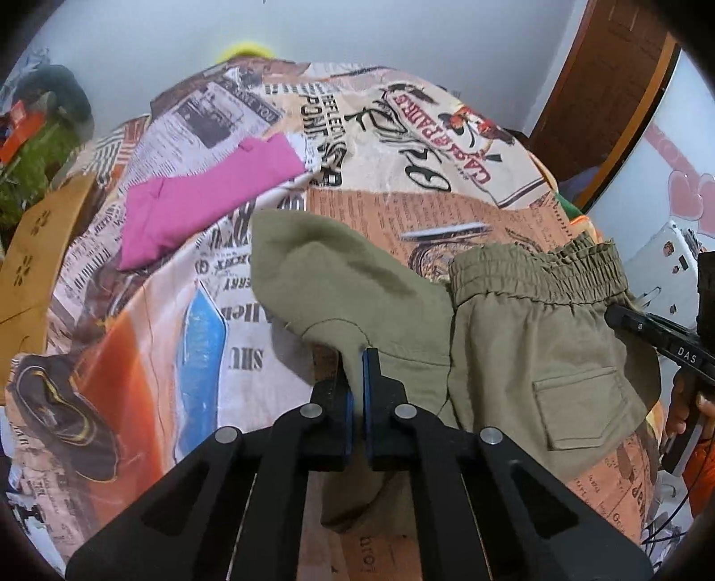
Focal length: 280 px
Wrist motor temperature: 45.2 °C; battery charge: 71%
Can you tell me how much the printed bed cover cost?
I can't tell what it cost from a photo.
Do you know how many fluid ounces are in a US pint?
16 fluid ounces.
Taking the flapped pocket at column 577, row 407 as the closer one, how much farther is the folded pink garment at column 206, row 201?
0.145 m
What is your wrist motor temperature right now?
My wrist motor temperature is 45.2 °C.
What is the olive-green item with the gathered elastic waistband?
A pair of pants.
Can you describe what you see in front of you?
I see clothes lying on a bed with a colorful, newspaper-style printed cover, with dark gripper jaws in the foreground and another device reaching in from the right.
